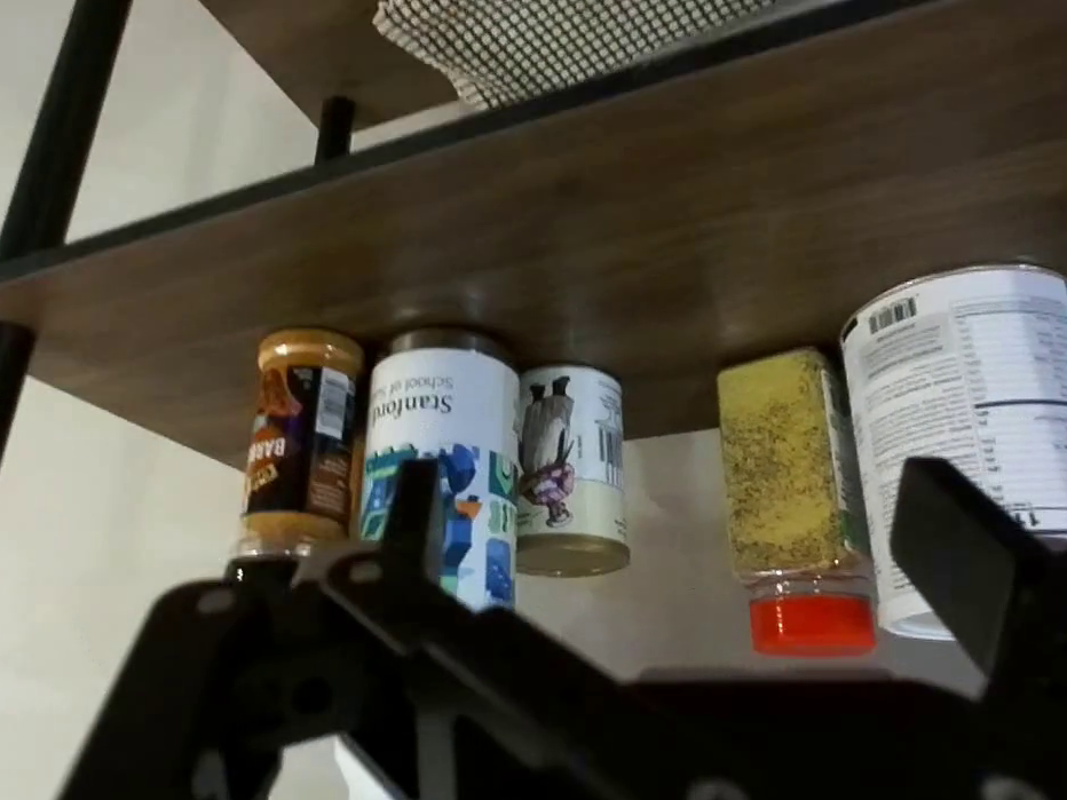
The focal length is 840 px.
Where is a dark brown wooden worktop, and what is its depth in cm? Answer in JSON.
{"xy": [605, 251], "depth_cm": 35.3}
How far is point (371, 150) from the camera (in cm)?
30.9
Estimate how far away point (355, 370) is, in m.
0.426
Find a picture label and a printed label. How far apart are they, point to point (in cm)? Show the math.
Picture label: pixel (571, 459), depth ≈ 43.2 cm
Printed label: pixel (993, 434), depth ≈ 32.8 cm
Difference across the image ≈ 15.8 cm
Depth difference = 43.2 − 32.8 = 10.4 cm
Total distance = √(difference across the image² + depth difference²) = √(15.8² + 10.4²) = 18.9 cm
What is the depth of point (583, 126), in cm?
28.3
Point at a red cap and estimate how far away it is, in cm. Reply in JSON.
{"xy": [813, 625], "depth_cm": 37.8}
